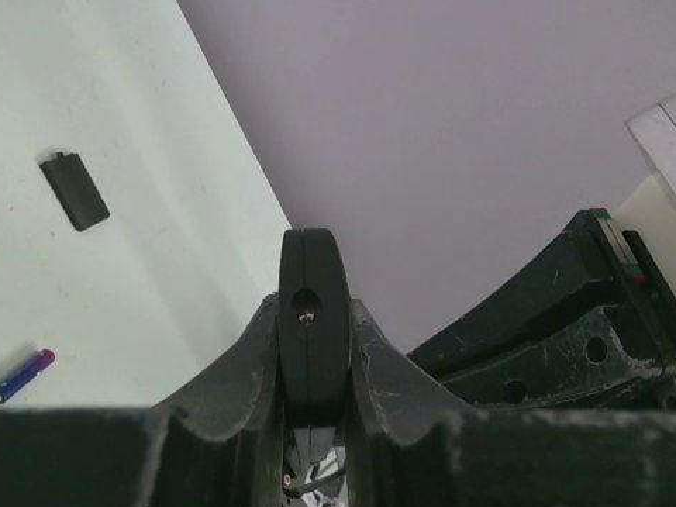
**camera to point [17, 230] longer than camera to point [364, 27]? Reply YES or NO.**
NO

**Tell me whether point [258, 33] is closer to the camera than point [168, 21]. Reply YES or NO.**
NO

**Would you say point [437, 317] or point [547, 266] is farther from the camera?**
Point [437, 317]

